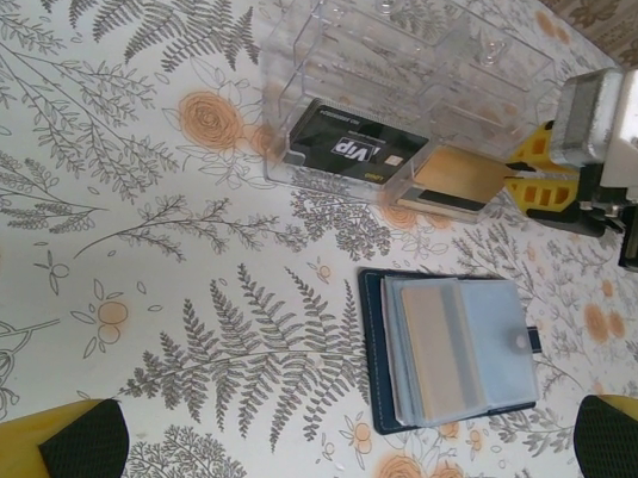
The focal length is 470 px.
Is the tan card at (440, 351) rightward of where the gripper currently is? Return JSON.
Answer:
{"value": true}
